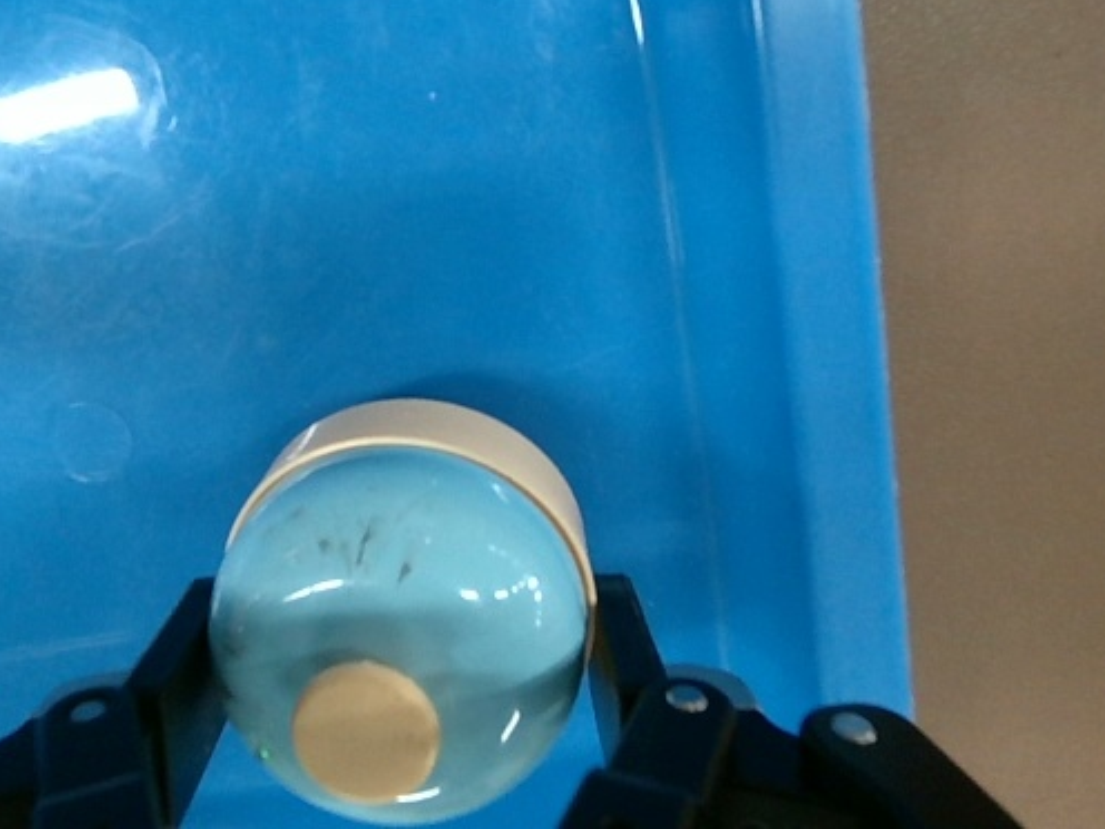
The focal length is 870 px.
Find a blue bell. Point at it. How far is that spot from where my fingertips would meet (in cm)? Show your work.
Where the fingertips would meet: at (409, 611), depth ≈ 16.4 cm
Blue bell: at (397, 627), depth ≈ 11.6 cm
Forward = object depth − fingertip depth = 11.6 − 16.4 = -4.8 cm
Right of the fingertips ≈ 0.2 cm
Down from the fingertips ≈ -1.5 cm
Total distance = √(forward² + right² + down²) = √((-4.8)² + 0.2² + (-1.5)²) = 5.0 cm
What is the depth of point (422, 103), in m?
0.15
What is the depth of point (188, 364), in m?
0.16
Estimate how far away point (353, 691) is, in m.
0.12
